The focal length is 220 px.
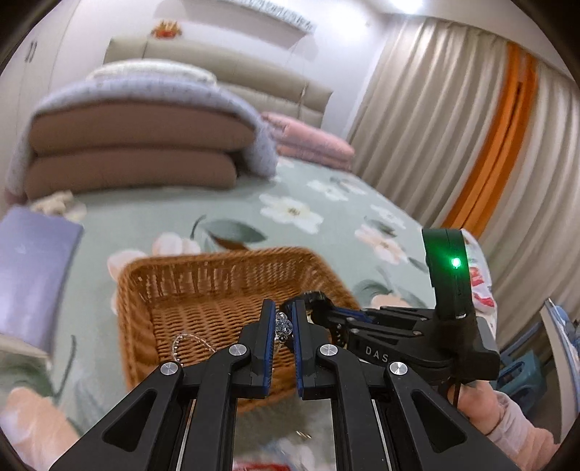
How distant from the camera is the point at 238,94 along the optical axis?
1330 millimetres

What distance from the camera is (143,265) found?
223mm

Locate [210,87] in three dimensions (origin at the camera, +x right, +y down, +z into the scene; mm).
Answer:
(-193, -416, 445)

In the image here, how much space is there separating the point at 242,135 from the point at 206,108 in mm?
135

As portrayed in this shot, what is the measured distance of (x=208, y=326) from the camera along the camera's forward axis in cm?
24.9

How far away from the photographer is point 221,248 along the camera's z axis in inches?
15.79

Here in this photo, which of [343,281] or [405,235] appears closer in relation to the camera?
[343,281]

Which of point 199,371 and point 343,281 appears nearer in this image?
point 199,371

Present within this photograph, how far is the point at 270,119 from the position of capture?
51.56 inches

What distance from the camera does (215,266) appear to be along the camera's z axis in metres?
0.282

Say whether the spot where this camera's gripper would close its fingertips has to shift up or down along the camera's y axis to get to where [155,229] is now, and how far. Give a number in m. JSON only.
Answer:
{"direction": "up", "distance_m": 0.069}

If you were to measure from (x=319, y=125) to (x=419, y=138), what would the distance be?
2.982 feet

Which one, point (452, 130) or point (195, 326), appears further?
point (452, 130)

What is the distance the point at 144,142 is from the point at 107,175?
119 mm

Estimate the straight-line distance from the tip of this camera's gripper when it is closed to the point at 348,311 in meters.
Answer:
0.099

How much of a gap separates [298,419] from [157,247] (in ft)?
1.111

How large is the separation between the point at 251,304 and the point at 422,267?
0.632 m

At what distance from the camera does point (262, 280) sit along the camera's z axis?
33.0cm

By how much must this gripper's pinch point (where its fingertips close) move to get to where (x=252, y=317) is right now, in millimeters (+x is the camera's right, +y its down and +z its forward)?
(-42, 56, 150)

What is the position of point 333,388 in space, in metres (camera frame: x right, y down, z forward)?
(0.016, 0.046, 0.062)

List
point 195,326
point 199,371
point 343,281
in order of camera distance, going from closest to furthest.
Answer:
point 199,371, point 195,326, point 343,281

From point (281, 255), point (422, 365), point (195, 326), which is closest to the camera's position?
point (422, 365)

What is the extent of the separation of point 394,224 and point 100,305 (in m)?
1.051

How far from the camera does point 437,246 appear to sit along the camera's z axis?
4.63 inches

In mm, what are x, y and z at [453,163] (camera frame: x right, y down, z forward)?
(1300, -651, 1278)

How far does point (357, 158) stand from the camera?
2.095 meters

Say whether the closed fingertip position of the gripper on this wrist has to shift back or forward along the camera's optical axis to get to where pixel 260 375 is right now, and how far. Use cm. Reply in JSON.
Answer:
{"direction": "back", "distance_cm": 6.2}
